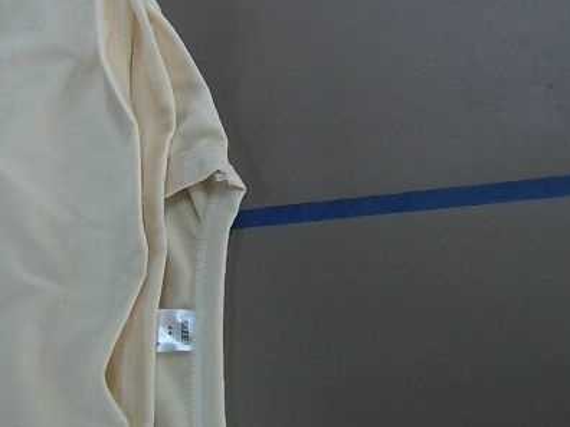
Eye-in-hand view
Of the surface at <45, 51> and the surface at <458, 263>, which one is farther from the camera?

the surface at <45, 51>

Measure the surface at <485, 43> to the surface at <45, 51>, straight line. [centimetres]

about 25.8 cm

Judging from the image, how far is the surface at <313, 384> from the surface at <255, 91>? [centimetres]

about 15.6 cm

